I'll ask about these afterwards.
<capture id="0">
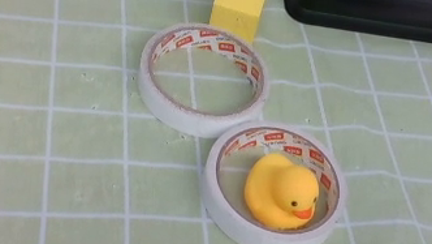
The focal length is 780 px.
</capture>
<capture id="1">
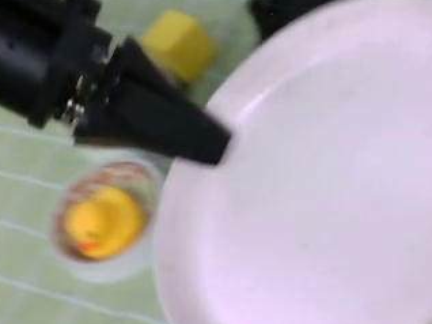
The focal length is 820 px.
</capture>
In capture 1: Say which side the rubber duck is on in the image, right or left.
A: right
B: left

B

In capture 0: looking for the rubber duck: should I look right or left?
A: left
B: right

B

